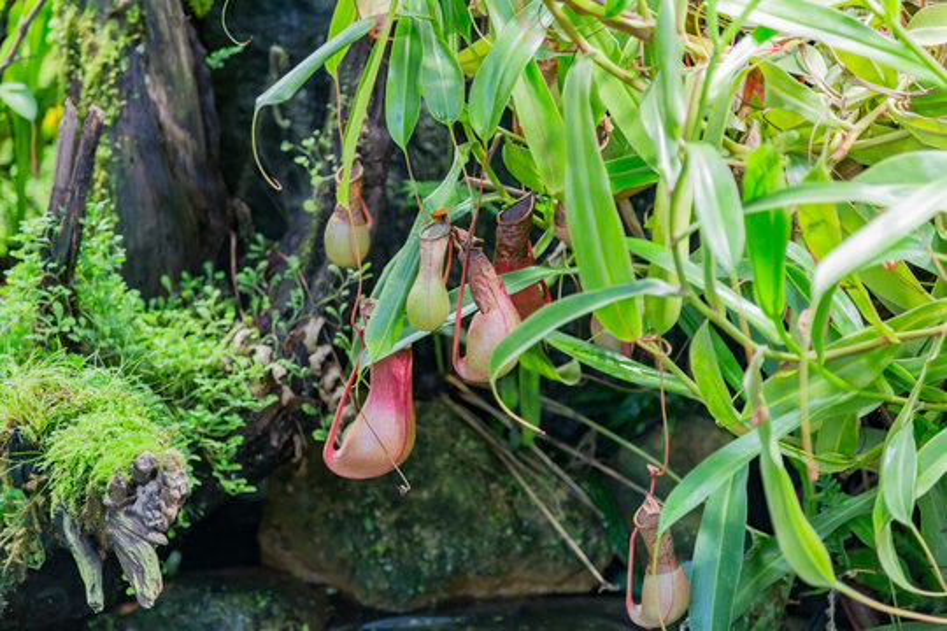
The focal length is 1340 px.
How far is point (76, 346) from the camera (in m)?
1.659
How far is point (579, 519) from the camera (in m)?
2.045
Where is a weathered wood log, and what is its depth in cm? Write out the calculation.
Pixel: (76, 198)
Edge pixels: (60, 281), (93, 106)
Size in pixels = √((93 - 60)² + (281 - 106)²) = 178 px
Physical size ≈ 21.4 cm
Depth = focal length × physical size / size in pixels = 1340 × 21.4 / 178 = 161.1 cm
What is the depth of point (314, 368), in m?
1.772
